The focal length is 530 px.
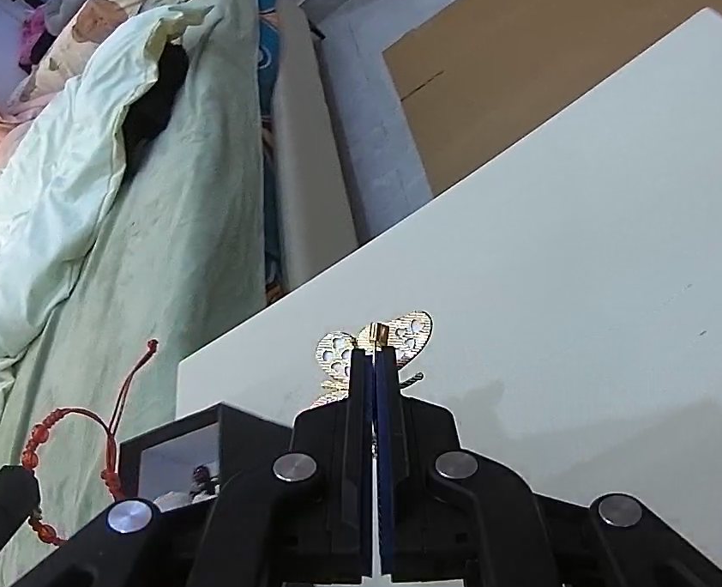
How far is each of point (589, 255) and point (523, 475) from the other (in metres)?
0.101

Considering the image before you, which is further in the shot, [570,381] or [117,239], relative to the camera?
[117,239]

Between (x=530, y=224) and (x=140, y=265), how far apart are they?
455mm

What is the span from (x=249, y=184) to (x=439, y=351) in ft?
1.568

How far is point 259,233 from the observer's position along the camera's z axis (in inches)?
24.72

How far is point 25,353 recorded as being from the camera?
2.465ft

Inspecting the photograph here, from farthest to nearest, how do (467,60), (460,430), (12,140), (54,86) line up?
(54,86), (12,140), (467,60), (460,430)

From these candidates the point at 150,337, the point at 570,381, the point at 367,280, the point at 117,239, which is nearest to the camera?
the point at 570,381

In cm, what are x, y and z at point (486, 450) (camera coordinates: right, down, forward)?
(5.4, 7.0, 22.0)

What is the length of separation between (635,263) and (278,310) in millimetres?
230

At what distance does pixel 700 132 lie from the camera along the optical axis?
201 mm

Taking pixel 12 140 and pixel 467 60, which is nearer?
pixel 467 60

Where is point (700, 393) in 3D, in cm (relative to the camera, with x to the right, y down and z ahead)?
(12.7, 4.2, 16.7)

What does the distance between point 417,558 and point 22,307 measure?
810mm

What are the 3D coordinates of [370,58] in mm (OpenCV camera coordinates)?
(24, -626, 1318)

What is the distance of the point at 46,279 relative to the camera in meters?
0.687

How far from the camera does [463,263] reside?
0.887 ft

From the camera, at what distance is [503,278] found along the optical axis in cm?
25.1

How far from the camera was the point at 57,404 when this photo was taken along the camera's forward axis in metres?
0.559

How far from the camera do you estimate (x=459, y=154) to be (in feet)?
3.155

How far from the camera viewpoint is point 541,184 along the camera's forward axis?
0.841ft

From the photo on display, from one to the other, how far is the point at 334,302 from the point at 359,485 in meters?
0.240

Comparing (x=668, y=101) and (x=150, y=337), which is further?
(x=150, y=337)
